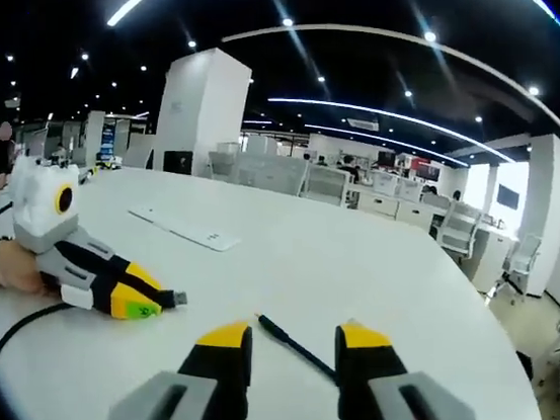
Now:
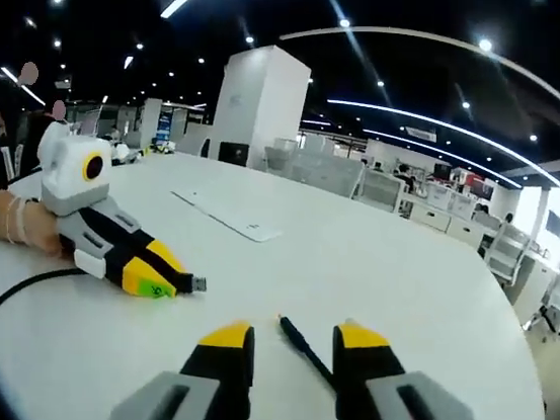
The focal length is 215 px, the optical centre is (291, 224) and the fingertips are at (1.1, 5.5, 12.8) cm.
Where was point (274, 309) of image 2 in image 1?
[252, 309]
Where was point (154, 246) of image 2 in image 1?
[132, 269]
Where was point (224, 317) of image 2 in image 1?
[209, 324]
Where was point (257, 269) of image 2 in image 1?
[227, 276]
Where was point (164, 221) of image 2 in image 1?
[128, 241]
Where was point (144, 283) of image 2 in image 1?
[131, 306]
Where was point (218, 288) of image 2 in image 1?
[197, 299]
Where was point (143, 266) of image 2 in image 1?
[127, 290]
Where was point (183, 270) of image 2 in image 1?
[163, 288]
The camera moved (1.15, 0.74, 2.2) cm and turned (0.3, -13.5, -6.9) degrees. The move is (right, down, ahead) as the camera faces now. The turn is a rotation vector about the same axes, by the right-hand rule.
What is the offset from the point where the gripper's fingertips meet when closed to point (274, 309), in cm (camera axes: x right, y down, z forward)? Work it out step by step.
Same point in image 1: (252, 309)
Lens distortion: too large to triangulate
Depth by eye ≈ 17.6 cm
Right of the camera ≈ -1.4 cm
Down from the camera ≈ 7.4 cm
From the fingertips = (right, down, depth) - fingertips = (-1.4, 7.4, 17.6) - (1.1, 5.5, 12.8) = (-2.5, 1.9, 4.8) cm
Between the fingers? no
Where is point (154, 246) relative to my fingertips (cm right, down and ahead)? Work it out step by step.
Same point in image 1: (132, 269)
Lens distortion: too large to triangulate
Depth by eye ≈ 16.8 cm
Right of the camera ≈ -12.6 cm
Down from the camera ≈ 2.0 cm
From the fingertips = (right, down, depth) - fingertips = (-12.6, 2.0, 16.8) - (1.1, 5.5, 12.8) = (-13.7, -3.5, 4.0) cm
Between the fingers? no
